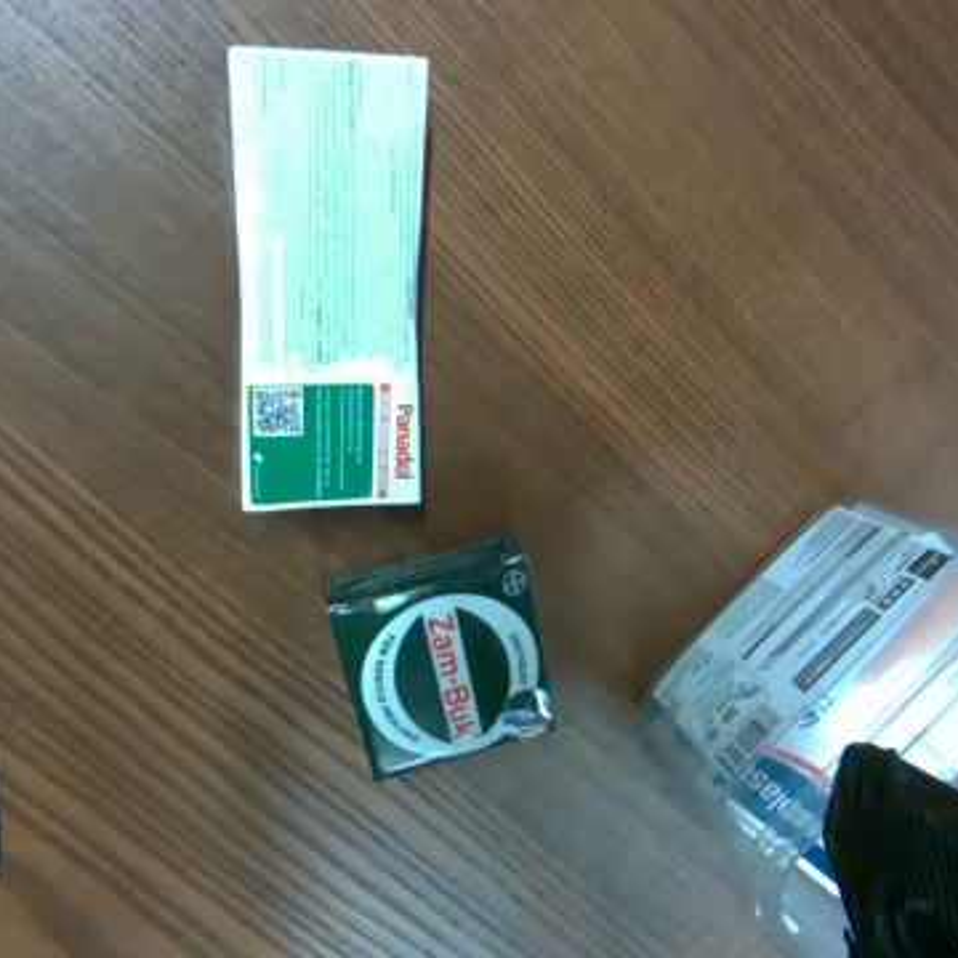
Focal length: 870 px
Question: For alignment with the green-and-white box at (328, 107), would you move the gripper left or right?
Answer: left

Question: Looking at the image, how far left or right of the fingertips is the small dark green Zam-Buk box at (435, 624)?
Answer: 0.5 cm right

Question: Which vertical way does the arm shift, in its camera's picture, to aim straight at the green-and-white box at (328, 107)?
Answer: up

